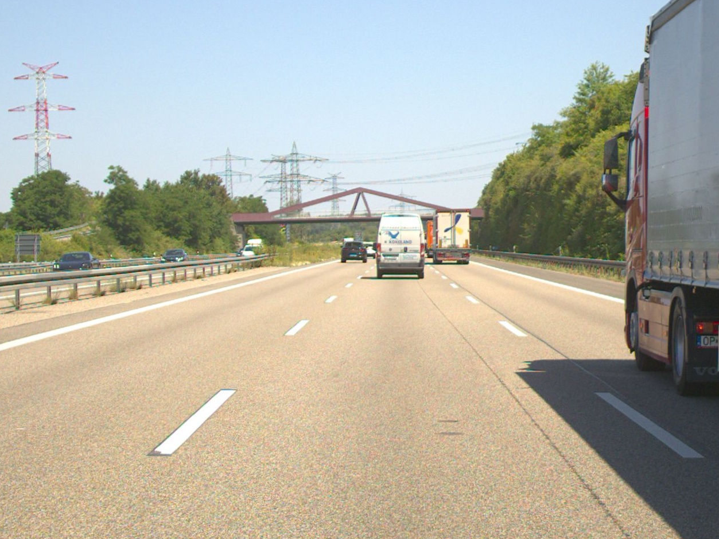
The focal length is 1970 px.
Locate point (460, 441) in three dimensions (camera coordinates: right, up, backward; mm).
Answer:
(778, -1319, -15120)

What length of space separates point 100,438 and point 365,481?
3.31 metres

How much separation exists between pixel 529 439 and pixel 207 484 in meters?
3.63

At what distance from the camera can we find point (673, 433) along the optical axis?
15.8 meters

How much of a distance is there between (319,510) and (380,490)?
1.00 m

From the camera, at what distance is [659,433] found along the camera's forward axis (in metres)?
15.9

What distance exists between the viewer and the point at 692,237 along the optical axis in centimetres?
1930

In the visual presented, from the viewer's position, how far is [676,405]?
18.5m

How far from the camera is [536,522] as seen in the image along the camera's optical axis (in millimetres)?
10743

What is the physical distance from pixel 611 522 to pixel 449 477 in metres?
2.24

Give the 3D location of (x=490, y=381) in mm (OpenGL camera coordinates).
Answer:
(1424, -1209, -21256)

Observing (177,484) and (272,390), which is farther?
(272,390)

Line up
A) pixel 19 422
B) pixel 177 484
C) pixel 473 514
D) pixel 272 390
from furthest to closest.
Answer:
pixel 272 390 > pixel 19 422 > pixel 177 484 > pixel 473 514

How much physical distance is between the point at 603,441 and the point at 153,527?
5.44m

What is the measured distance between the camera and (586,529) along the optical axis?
10.5 metres

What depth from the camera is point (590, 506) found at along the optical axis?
11504 millimetres

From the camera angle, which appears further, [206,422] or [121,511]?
[206,422]

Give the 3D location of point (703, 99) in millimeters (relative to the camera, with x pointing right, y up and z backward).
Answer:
(3345, 1643, -19007)

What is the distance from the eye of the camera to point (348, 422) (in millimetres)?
16659

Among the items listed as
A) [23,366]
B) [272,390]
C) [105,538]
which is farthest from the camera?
[23,366]

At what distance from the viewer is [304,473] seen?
13033 millimetres

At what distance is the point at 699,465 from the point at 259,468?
119 inches

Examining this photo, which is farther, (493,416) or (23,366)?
(23,366)
